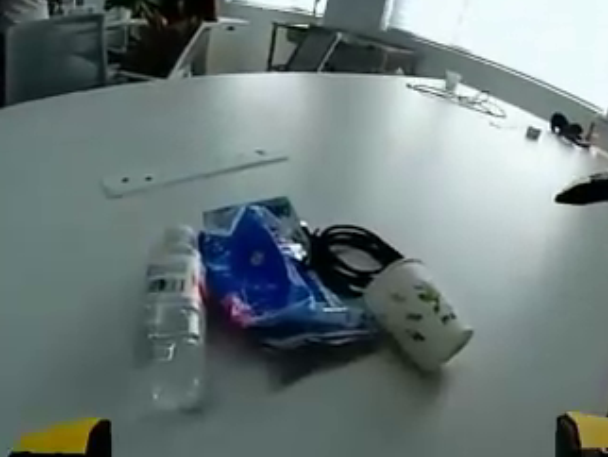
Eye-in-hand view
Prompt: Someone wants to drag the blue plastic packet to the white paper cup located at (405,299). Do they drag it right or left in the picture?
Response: right

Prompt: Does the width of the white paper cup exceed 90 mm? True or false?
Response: false

